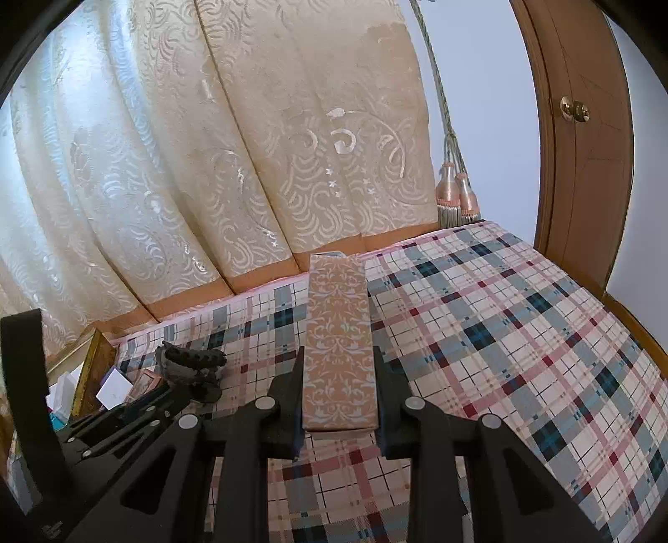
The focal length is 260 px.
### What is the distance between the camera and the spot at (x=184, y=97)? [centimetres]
I'd say 17.3 cm.

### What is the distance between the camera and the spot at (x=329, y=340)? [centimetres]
I'd say 9.3 cm.

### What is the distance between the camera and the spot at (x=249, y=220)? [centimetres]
I'd say 27.7 cm.

